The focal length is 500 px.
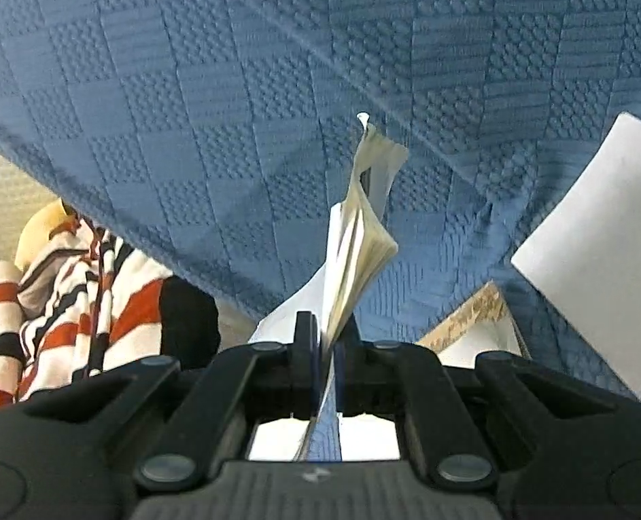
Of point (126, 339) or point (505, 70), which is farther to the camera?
point (126, 339)

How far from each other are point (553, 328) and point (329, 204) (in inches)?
10.24

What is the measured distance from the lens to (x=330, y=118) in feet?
1.49

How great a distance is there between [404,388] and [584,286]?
348 millimetres

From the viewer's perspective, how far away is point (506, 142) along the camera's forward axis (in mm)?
426

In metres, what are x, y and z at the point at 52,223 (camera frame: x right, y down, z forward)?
(-0.862, -0.104, 1.498)

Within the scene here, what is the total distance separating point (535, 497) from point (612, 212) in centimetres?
38.9

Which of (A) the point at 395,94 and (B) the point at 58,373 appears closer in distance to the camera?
(A) the point at 395,94

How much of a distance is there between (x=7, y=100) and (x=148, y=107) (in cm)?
18.2

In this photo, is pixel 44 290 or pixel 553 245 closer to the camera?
pixel 553 245

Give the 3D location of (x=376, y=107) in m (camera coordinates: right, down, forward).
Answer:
(0.050, -0.133, 0.436)

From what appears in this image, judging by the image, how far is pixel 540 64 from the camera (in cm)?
38.3

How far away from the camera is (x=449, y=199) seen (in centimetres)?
50.2

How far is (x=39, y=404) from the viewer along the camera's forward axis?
0.07 metres

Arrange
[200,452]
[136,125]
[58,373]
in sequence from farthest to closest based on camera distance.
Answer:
1. [58,373]
2. [136,125]
3. [200,452]

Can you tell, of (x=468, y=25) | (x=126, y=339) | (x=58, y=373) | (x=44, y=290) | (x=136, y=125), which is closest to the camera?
(x=468, y=25)

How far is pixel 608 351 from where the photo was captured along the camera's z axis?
1.098ft

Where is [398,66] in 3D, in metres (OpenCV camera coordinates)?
(0.062, -0.152, 0.382)

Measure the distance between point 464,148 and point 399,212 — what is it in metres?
0.12

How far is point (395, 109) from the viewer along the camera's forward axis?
40.6cm

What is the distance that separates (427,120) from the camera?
1.347 feet

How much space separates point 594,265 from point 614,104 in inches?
6.04

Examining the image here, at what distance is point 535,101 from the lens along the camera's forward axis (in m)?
0.40
